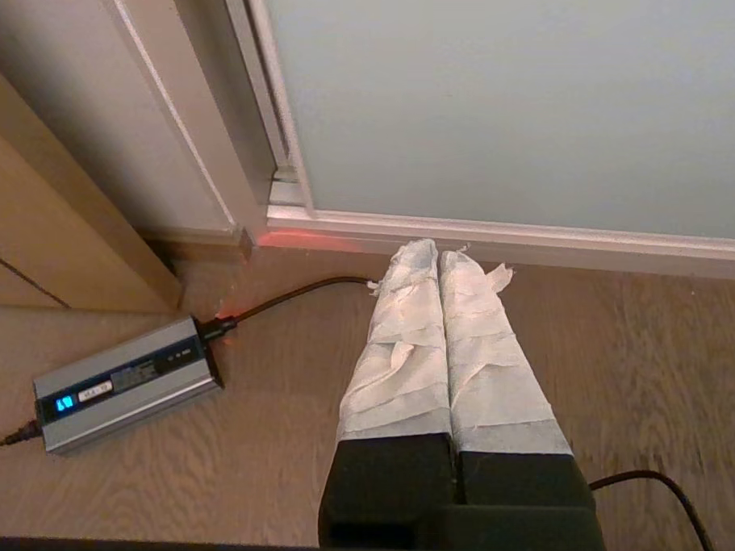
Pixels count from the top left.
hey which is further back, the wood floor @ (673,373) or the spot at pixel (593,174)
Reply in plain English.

That's the wood floor @ (673,373).

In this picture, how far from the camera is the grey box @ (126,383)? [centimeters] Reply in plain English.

I'd estimate 68.5 cm.

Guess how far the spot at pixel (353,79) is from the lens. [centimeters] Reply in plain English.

The spot at pixel (353,79) sits about 51.9 cm away.

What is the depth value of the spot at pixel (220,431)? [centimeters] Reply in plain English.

That's 70.4 cm.

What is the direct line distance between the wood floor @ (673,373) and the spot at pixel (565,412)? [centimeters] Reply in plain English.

My estimate is 16.9 cm.

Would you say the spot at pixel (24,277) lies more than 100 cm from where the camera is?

No.

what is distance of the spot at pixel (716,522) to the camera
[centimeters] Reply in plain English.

The camera is 63.1 cm from the spot at pixel (716,522).

